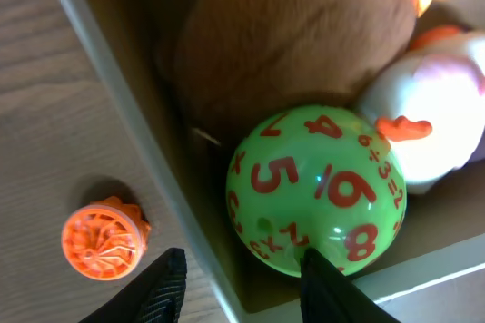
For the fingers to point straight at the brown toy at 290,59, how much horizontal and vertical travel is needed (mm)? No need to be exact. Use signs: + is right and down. +21, -57
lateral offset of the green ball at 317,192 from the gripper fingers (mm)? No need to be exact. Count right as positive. +27
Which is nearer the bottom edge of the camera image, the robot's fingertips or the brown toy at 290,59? the robot's fingertips
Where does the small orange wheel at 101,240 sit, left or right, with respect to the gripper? left
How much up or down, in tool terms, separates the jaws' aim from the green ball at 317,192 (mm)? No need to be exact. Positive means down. -21
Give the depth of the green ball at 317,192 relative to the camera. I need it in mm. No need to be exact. 95
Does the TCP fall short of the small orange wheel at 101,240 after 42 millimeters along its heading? yes
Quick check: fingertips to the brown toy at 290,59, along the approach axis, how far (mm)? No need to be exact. 46
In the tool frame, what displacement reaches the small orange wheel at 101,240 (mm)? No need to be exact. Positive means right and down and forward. -84, +54, +71
